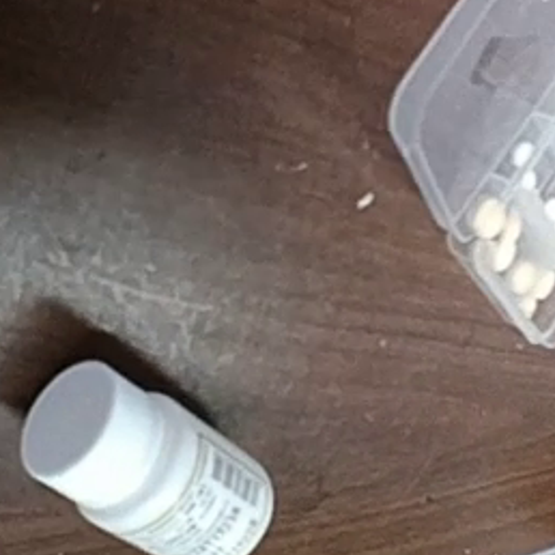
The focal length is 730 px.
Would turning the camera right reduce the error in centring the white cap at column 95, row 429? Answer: No.
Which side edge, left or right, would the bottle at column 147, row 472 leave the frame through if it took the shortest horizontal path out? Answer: Left.
